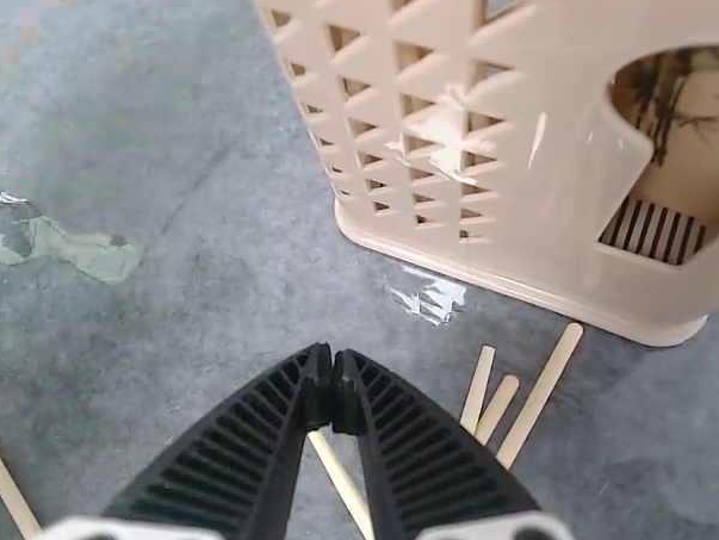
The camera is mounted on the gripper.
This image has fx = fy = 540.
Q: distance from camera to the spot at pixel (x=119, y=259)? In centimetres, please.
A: 24.2 cm
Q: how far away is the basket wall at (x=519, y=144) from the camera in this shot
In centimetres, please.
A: 12.2 cm
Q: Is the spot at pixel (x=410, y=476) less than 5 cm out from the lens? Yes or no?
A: No
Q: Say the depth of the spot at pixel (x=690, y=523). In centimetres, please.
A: 17.2 cm
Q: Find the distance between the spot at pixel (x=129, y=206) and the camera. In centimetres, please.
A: 25.2 cm
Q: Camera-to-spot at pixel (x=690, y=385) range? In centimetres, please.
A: 18.8 cm
